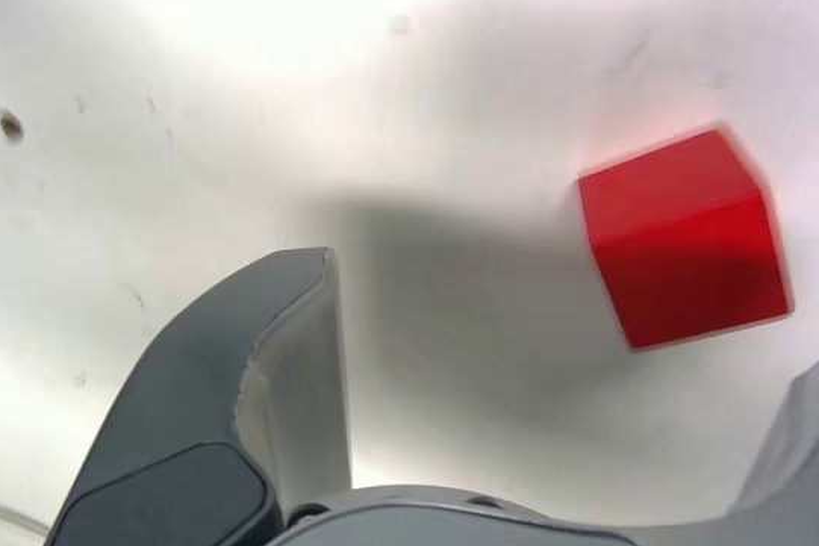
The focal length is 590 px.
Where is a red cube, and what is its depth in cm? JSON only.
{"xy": [678, 215], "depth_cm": 14.1}
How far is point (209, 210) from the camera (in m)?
0.221
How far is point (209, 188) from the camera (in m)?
0.215
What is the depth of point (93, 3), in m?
0.183
